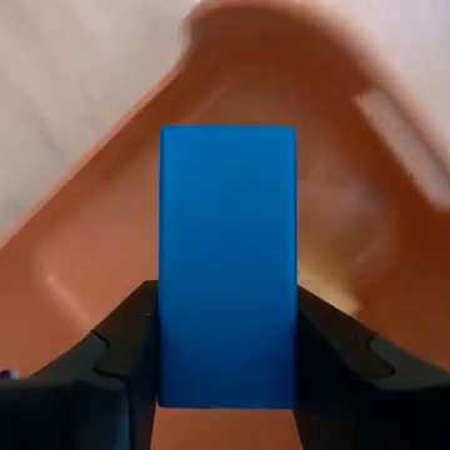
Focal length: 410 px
- the longer blue bar near x=228, y=164 maximum length: 0.06 meters.
- required jaw opening for the longer blue bar near x=228, y=164: 0.03 meters.
- the longer blue bar near x=228, y=164 depth: 0.09 meters.
